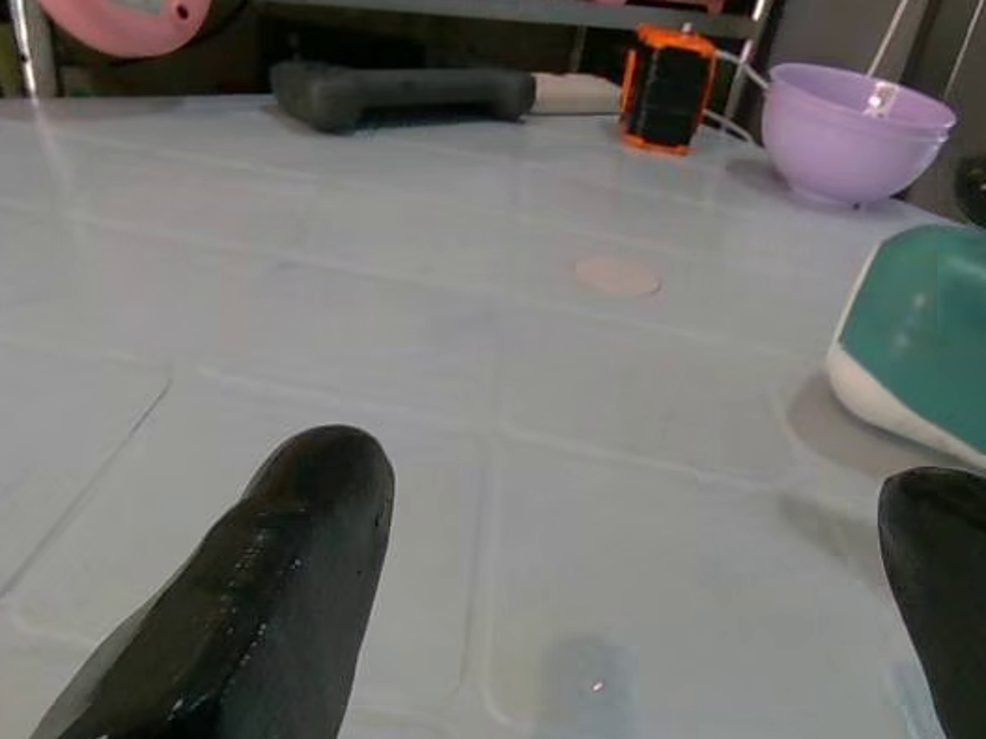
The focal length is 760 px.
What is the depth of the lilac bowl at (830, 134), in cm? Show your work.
True size ≈ 13.1 cm
Edges: (764, 122), (936, 155)
Size in pixels = √((936 − 764)² + (155 − 122)²) = 175 px
Distance from the camera = focal length × true size ÷ size in pixels = 760 × 13.1 ÷ 175 = 56.9 cm
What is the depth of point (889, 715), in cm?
18.5
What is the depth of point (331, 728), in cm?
7.9
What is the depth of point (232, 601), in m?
0.063
